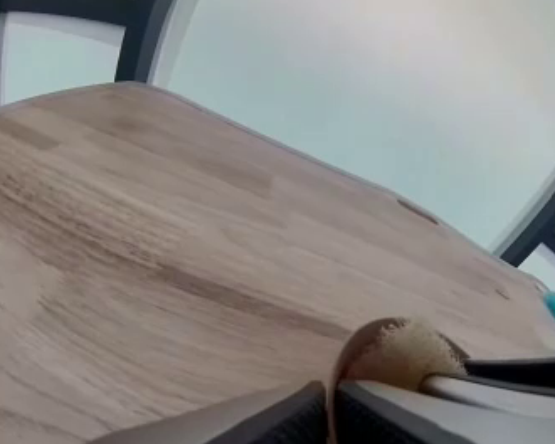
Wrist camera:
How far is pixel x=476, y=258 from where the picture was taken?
Somewhere near 16.5 in.
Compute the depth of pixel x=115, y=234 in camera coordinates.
About 6.5 in from the camera.
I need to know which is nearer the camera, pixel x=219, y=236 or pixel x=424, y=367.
That would be pixel x=424, y=367.
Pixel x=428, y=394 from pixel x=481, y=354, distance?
approx 7.5 in
